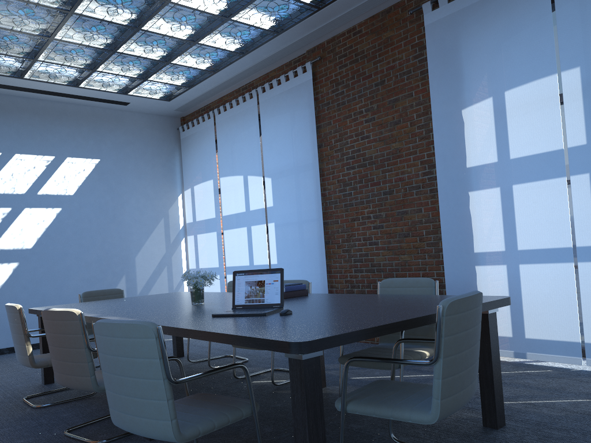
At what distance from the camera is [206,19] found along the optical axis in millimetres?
6010

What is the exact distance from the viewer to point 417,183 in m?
5.78

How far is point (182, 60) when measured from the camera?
7.16 m

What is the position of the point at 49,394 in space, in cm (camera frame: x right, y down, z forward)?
(-238, 148, 493)

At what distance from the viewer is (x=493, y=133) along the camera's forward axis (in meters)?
5.00

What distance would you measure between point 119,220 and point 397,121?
5.36m

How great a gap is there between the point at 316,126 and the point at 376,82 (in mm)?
1123

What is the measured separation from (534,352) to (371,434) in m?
2.32

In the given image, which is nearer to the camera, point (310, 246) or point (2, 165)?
point (310, 246)

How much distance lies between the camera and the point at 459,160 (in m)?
5.28

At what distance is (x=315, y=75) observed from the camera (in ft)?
22.9

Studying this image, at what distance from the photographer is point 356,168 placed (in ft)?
21.3

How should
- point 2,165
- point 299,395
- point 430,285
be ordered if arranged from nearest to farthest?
point 299,395
point 430,285
point 2,165

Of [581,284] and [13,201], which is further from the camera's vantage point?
[13,201]

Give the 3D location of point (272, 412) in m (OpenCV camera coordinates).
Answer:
(-0.18, 1.29, 3.85)

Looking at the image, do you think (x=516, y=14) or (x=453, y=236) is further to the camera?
(x=453, y=236)

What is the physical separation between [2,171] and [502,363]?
7.49 m

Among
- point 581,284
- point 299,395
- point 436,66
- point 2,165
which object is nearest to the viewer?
point 299,395

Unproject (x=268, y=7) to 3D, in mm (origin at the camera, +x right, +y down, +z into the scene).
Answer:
(-312, -2675, 5826)

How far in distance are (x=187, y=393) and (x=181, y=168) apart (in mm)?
7411

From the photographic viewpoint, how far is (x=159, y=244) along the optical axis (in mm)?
9468

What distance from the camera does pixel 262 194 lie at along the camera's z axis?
310 inches

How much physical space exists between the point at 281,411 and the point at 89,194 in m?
6.28
